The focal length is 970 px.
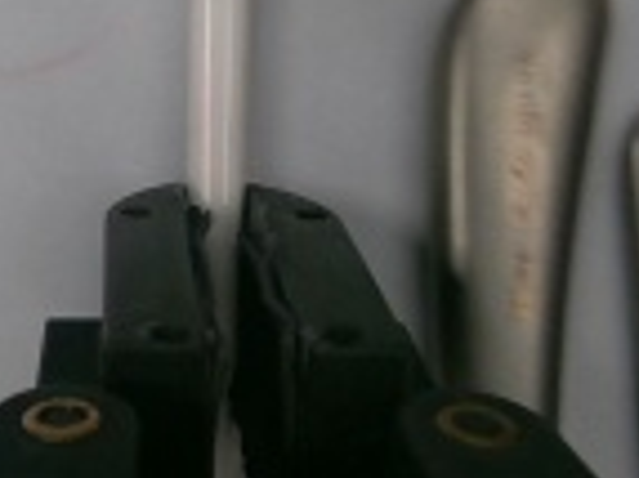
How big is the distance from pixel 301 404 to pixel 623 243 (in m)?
0.056

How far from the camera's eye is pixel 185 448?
74 mm

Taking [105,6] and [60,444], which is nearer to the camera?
[60,444]

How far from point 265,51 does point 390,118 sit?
1.6 centimetres

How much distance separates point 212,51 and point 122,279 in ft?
0.127

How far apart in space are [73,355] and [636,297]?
2.63 inches

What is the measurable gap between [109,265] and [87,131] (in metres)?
0.031

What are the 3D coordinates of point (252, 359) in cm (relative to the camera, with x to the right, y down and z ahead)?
(-0.6, 1.1, 8.6)

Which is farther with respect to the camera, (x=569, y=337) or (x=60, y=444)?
(x=569, y=337)

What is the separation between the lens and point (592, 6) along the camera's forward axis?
0.111m

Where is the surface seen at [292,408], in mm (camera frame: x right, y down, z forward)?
(-2, 13, 76)

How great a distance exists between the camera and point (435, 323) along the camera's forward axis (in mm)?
115

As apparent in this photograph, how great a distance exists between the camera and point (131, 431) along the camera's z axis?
67 millimetres

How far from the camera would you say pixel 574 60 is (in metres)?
0.111

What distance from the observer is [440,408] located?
0.246 feet

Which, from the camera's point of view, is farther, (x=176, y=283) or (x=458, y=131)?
(x=458, y=131)

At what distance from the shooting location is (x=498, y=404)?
7.6 centimetres

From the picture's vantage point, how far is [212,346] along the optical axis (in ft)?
0.245

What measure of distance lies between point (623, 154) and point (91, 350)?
0.217ft

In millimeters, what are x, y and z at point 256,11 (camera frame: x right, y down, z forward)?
(-7, -26, 109)

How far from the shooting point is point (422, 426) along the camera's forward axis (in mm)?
73
